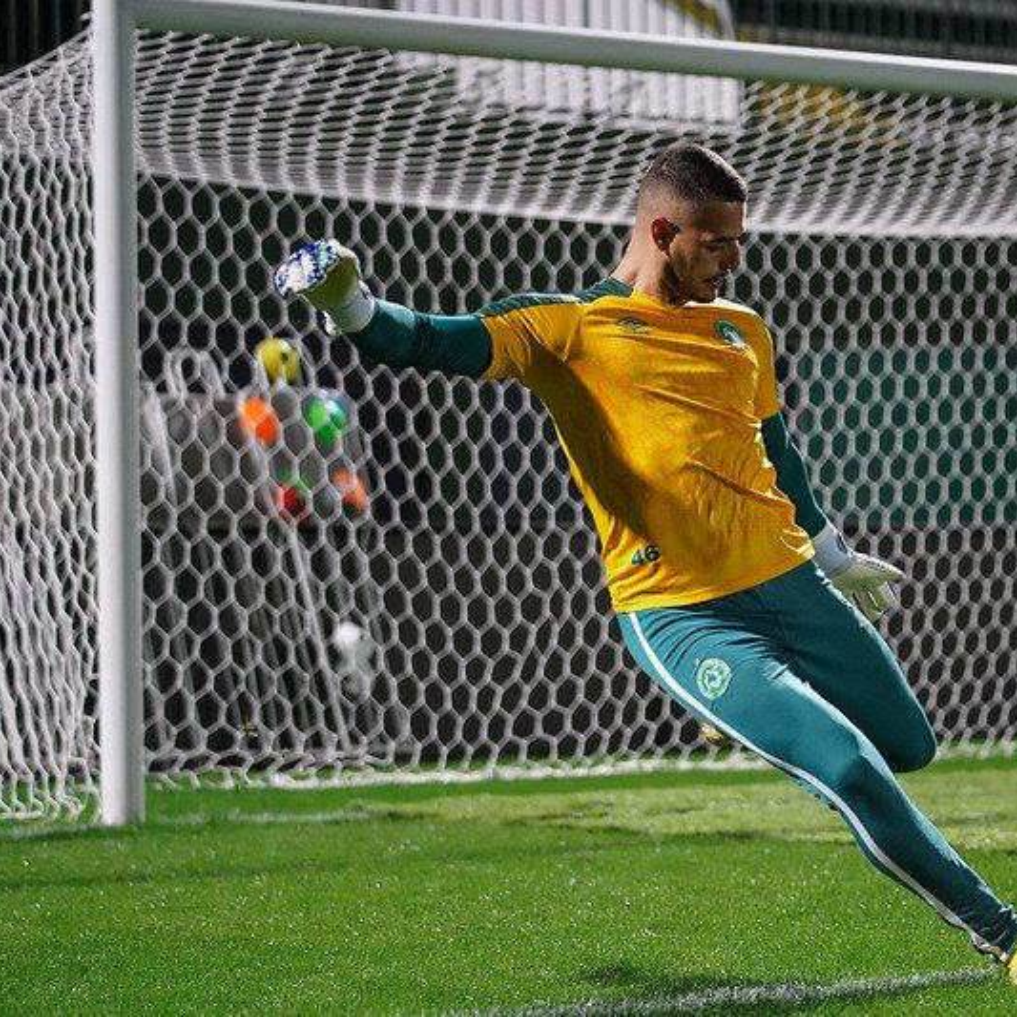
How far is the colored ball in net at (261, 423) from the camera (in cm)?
1513.3
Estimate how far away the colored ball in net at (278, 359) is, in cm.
1546.9
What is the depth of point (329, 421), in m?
15.461
